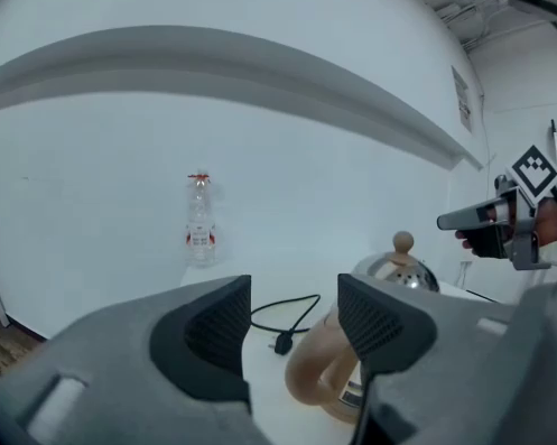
Input: Let me know the depth of the surface at x=286, y=205.
Output: 0.631 m
Input: Give me the depth of the surface at x=272, y=168.
Output: 0.586 m
Input: How far do you reckon the surface at x=346, y=129 is from the surface at x=286, y=205?
Output: 0.429 m
Input: Tell me how far into the scene the surface at x=346, y=129 sits, measured from the camera.
Output: 0.624 m
Input: Guess how far the surface at x=347, y=45 is from the lens.
Output: 0.377 m
Input: what depth is the surface at x=224, y=149 at
Output: 0.528 m
Input: What's the depth to the surface at x=188, y=260?
Output: 0.578 m
